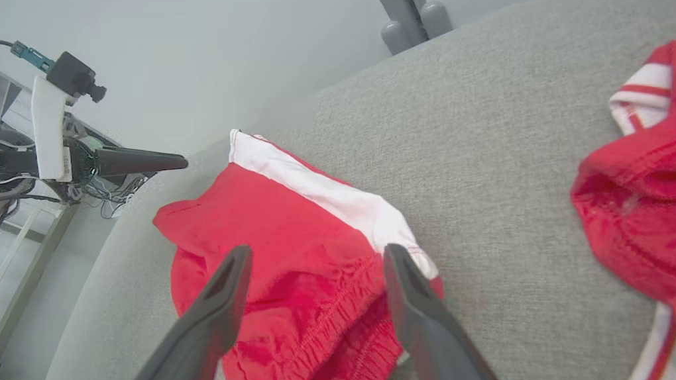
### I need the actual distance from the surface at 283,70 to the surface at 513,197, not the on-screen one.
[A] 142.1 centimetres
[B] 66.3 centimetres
B

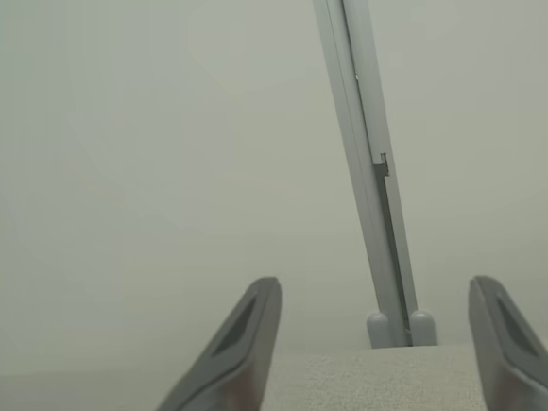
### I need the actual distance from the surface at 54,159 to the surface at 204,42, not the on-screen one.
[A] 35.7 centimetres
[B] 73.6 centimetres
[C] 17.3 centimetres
A

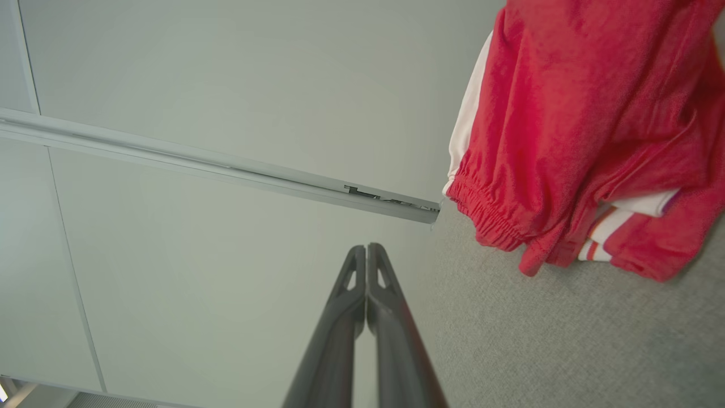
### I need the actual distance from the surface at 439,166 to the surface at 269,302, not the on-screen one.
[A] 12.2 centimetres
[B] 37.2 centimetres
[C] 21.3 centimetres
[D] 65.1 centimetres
D

